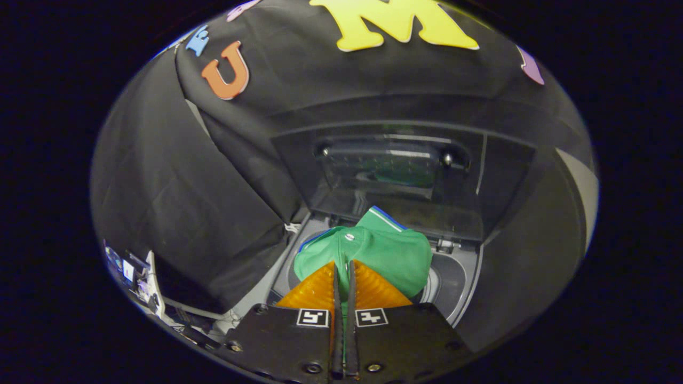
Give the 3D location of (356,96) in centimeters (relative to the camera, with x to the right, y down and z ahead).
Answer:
(3.0, -32.3, 41.7)

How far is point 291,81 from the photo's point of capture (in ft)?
1.323

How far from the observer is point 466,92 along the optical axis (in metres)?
0.283

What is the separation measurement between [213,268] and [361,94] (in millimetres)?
1393

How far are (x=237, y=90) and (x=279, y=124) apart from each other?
0.273m

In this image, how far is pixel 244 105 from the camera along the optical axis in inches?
20.26

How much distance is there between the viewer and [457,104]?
331 mm

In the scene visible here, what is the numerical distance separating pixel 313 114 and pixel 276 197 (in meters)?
0.693

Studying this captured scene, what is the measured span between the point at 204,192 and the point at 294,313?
0.988m

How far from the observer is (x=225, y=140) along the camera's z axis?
28.59 inches

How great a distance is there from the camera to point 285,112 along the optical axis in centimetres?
52.5

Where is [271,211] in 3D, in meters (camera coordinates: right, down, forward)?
(-0.497, 0.131, 1.059)

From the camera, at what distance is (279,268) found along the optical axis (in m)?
0.319

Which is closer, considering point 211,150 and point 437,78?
point 437,78

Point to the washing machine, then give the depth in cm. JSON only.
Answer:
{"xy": [453, 277], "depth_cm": 22.9}

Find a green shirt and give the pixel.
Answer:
[384,253]

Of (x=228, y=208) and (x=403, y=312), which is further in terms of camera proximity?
(x=228, y=208)

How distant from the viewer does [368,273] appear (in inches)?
4.49

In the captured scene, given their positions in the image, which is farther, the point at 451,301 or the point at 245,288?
the point at 245,288
